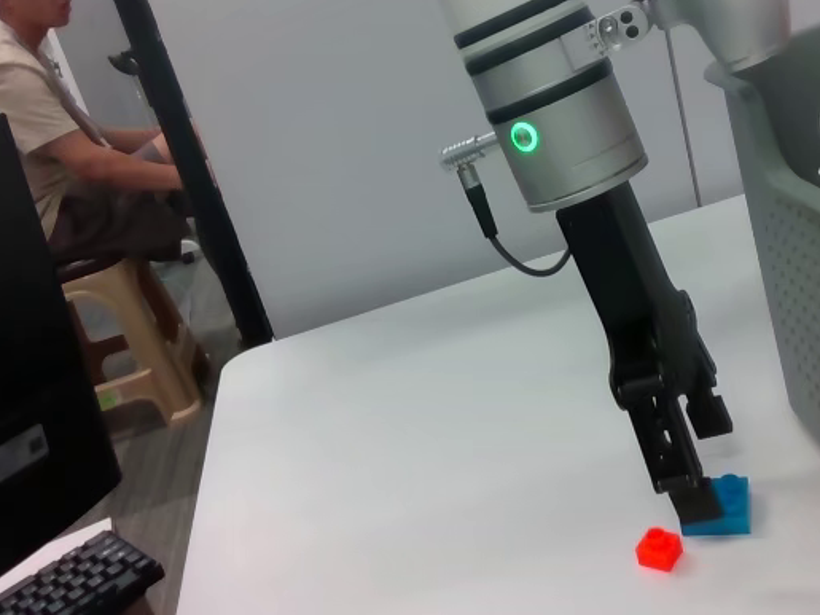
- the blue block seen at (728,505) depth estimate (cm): 45.3
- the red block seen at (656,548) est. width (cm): 1.9
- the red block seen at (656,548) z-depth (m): 0.437
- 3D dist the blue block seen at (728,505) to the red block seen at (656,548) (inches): 1.7
